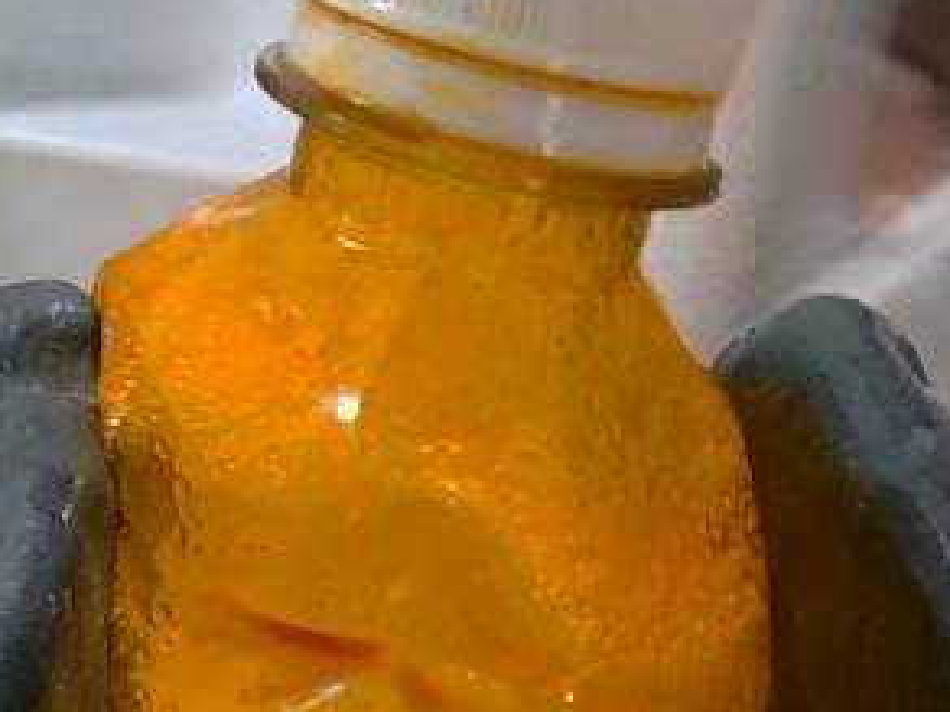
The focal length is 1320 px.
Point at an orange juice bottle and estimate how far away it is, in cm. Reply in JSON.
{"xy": [421, 609], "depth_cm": 7.7}
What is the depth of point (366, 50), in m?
0.07
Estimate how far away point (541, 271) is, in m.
0.08
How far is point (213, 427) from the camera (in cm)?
7.8
